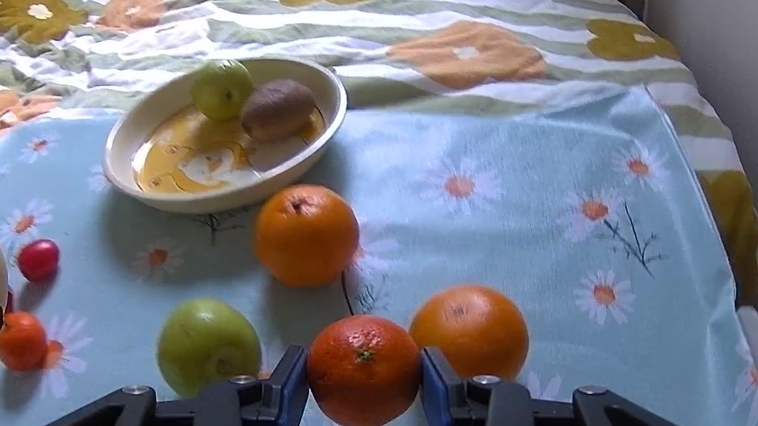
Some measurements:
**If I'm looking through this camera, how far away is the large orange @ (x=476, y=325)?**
21.4 cm.

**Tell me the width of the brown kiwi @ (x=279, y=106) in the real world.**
6.1 cm.

